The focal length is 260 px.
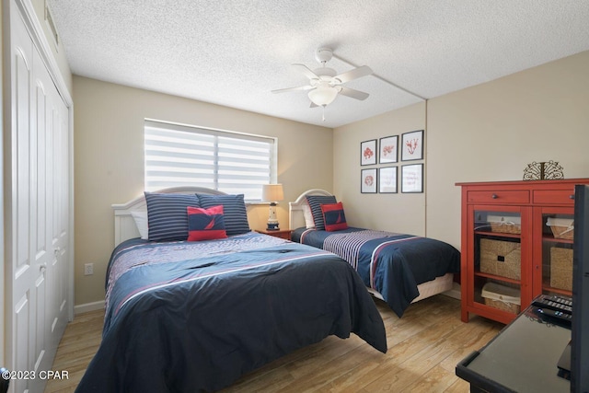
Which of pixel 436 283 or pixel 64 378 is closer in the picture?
pixel 64 378

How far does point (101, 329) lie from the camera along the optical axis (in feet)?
7.68

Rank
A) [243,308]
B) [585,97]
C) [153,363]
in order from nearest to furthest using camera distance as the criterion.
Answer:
[153,363]
[243,308]
[585,97]

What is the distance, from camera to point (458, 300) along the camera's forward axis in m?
3.00

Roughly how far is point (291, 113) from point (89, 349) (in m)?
3.40

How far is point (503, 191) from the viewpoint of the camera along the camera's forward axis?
226cm

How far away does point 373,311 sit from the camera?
1973 millimetres

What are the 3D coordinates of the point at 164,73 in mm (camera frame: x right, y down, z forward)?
(-1307, -1237, 2615)

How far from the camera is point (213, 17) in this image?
71.7 inches

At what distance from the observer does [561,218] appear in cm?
198

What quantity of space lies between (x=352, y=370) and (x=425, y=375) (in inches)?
19.3

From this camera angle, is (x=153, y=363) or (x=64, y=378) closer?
(x=153, y=363)

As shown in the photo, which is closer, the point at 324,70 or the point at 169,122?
the point at 324,70

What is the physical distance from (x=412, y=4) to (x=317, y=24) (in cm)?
62

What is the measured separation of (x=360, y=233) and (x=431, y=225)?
0.88 m

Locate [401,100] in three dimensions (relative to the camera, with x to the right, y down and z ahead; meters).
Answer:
(1.38, -1.23, 3.36)

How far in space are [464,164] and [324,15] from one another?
7.58 feet

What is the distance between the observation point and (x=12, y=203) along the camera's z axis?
3.44 feet

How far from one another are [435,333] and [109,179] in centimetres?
358

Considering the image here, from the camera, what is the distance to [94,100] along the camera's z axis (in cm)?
274

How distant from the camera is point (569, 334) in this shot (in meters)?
0.84

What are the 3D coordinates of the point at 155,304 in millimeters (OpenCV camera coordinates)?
(-673, 523, 1267)

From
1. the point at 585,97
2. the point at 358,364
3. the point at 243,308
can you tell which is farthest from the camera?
the point at 585,97
